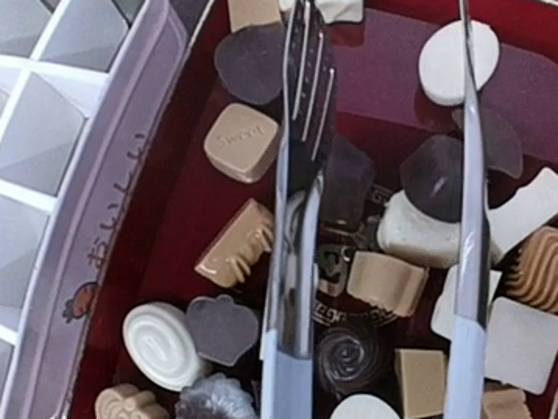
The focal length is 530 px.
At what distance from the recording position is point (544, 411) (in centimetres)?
15.0

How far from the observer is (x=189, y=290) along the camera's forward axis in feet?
0.652

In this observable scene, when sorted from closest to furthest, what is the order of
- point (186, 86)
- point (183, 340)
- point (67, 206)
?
point (67, 206) < point (183, 340) < point (186, 86)

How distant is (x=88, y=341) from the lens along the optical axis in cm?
18.4

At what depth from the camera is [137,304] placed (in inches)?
7.88

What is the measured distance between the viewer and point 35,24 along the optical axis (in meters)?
0.217

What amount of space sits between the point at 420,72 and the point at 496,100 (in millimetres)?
35

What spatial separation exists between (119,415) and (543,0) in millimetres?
227

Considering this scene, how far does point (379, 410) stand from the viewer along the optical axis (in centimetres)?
16.1

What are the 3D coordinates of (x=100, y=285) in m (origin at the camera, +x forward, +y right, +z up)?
(0.186, -0.066, -0.027)

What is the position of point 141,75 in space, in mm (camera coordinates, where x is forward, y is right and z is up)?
(178, -49, 47)

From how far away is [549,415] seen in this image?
0.148m

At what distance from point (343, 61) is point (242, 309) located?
0.108 metres

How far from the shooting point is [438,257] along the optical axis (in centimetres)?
17.3

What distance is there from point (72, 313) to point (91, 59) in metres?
0.103

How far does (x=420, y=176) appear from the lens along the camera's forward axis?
0.168 m

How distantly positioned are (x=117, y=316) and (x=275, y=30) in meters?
0.125

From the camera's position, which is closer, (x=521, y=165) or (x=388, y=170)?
(x=521, y=165)

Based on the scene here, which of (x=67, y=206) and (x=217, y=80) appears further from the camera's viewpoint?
(x=217, y=80)

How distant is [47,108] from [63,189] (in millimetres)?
52

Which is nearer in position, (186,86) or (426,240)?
(426,240)

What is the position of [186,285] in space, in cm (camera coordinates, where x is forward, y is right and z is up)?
(19.9, -3.6, -2.9)

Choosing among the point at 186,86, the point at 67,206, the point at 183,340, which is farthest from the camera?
the point at 186,86
